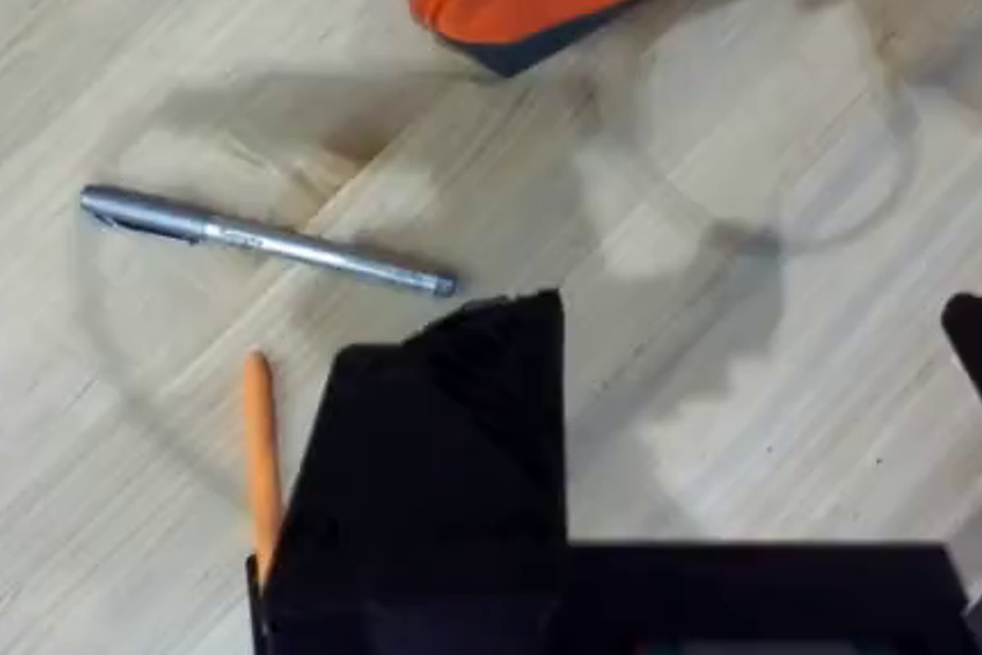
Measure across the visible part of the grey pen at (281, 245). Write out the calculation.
Real span ≈ 14.2 cm
Edges: (82, 198), (456, 287)
Span in pixels = √((456 − 82)² + (287 − 198)²) = 384 px
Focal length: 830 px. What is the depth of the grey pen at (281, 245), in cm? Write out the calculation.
Depth = focal length × real span / span in pixels = 830 × 14.2 / 384 = 30.7 cm
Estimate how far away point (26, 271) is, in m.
0.314
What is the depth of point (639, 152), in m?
0.362
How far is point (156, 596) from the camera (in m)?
0.332
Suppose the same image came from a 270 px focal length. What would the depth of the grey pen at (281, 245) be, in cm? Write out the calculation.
Depth = focal length × real span / span in pixels = 270 × 14.2 / 384 = 10.0 cm
